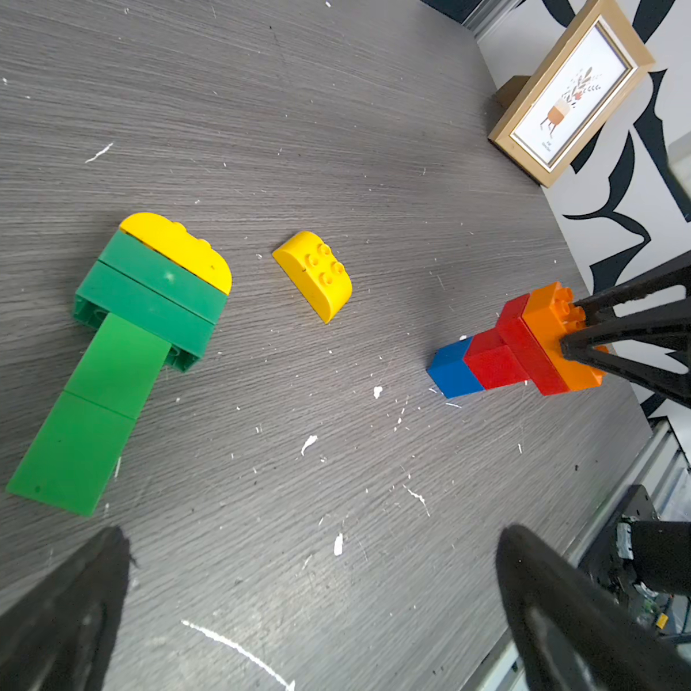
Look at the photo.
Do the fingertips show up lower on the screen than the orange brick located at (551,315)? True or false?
True.
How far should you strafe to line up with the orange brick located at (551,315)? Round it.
Right: 16cm.
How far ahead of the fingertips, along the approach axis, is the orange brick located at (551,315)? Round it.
~16cm.
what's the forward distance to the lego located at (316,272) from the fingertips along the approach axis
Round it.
~20cm.
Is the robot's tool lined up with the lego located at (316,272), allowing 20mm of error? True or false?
True.
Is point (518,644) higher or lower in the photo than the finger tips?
Lower.
